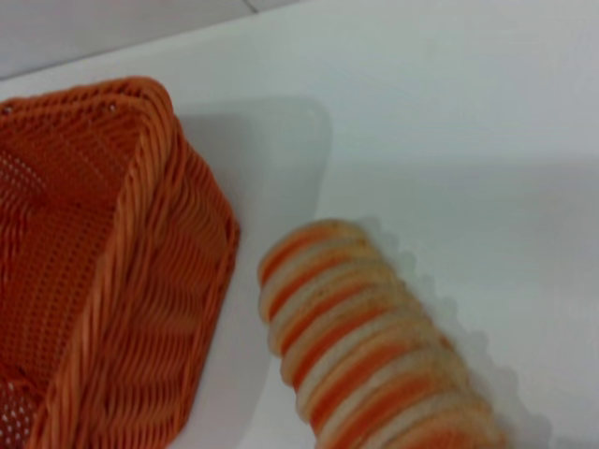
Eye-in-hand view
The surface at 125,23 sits 48cm from the camera.
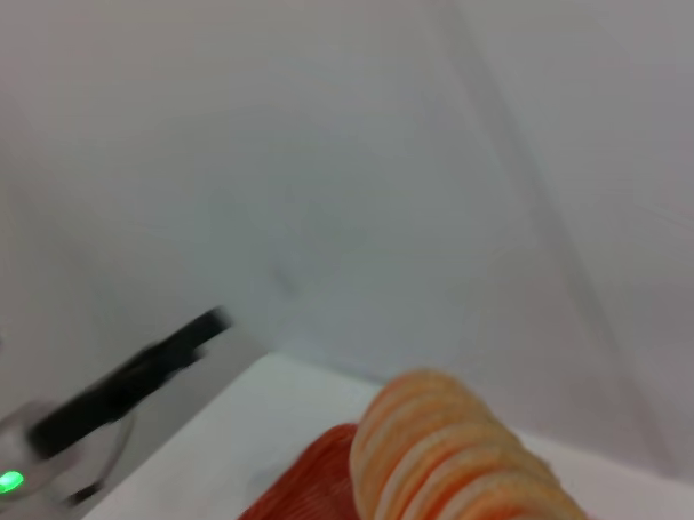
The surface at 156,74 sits 65cm from the camera.
